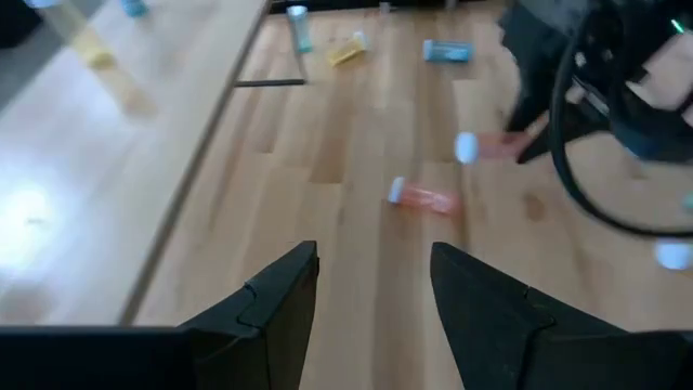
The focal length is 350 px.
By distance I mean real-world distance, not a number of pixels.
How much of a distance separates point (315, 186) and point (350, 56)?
0.24 m

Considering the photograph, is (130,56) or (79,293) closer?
(79,293)

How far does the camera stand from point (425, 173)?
38.3 centimetres

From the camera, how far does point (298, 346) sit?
7.9 cm

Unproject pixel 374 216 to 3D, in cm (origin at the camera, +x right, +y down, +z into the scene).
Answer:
(2.6, 1.8, 36.1)

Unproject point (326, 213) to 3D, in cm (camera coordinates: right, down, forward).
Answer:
(-2.4, 1.7, 36.9)

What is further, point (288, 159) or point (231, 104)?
point (231, 104)

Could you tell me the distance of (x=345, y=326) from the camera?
30.1cm

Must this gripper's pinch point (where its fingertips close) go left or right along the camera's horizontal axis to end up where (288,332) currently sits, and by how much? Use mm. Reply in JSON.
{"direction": "left", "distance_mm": 22}

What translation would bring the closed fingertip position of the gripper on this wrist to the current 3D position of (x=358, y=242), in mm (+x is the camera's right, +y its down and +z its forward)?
(0, 24, 237)

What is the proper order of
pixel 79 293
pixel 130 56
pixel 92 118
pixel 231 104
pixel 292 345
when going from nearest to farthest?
pixel 292 345, pixel 79 293, pixel 92 118, pixel 130 56, pixel 231 104

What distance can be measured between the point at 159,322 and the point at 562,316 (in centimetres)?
34.9

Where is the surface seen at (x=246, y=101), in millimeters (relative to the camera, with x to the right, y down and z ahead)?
(-144, -136, 493)

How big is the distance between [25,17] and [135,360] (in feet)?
11.52

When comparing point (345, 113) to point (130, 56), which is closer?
point (130, 56)

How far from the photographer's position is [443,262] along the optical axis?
9.5 centimetres

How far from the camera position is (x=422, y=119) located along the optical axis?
0.43 m

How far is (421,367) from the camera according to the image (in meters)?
0.28

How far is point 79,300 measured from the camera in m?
0.18

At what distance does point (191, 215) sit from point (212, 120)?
0.560 ft

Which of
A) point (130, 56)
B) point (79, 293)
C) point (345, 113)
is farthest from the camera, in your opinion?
point (345, 113)

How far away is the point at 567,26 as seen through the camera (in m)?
0.22

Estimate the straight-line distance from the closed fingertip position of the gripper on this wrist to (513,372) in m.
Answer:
0.05

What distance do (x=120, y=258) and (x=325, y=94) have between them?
348 millimetres

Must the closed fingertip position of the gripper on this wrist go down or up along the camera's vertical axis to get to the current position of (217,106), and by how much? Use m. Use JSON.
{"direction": "up", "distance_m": 0.087}

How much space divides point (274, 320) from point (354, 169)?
34.3 cm

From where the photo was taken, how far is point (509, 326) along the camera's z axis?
0.07 meters
